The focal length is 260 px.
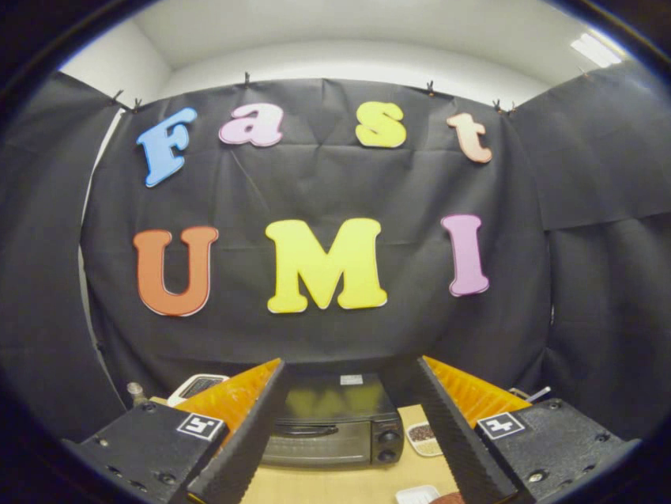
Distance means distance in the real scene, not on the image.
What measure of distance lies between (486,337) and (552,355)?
392 mm

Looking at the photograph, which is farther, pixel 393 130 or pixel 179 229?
pixel 393 130

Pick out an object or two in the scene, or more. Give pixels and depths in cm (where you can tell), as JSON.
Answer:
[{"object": "white tray", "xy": [416, 498]}, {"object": "wall", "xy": [600, 211]}, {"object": "table", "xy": [331, 496]}, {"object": "black toaster oven", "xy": [333, 426], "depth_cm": 31.7}]

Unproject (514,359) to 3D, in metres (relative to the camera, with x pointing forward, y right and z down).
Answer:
(0.713, 0.687, 0.473)

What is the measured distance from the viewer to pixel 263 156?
30.53 inches

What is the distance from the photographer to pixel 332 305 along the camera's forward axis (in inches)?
28.21

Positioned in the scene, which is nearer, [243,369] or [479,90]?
[243,369]

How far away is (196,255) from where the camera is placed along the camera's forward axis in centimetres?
69.1

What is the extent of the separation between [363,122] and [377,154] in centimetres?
17.6

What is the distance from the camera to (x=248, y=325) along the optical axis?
2.220ft

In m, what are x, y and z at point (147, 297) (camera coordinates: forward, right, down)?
(0.637, -0.611, 0.158)

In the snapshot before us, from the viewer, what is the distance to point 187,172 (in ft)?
2.396

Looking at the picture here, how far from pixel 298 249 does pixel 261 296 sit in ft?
0.617

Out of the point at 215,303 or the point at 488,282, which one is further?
the point at 488,282

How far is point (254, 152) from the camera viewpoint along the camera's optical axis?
0.774 metres

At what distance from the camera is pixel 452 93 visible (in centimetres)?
92.3

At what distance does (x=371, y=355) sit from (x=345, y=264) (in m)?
0.319

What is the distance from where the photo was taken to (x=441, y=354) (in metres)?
0.707
